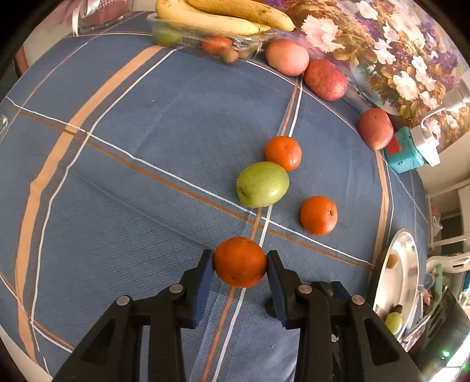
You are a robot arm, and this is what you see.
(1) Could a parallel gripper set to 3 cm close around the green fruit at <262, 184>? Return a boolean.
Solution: False
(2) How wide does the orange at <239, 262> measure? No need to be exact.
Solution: Probably around 3 cm.
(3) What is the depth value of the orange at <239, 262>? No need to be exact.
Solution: Roughly 11 cm.
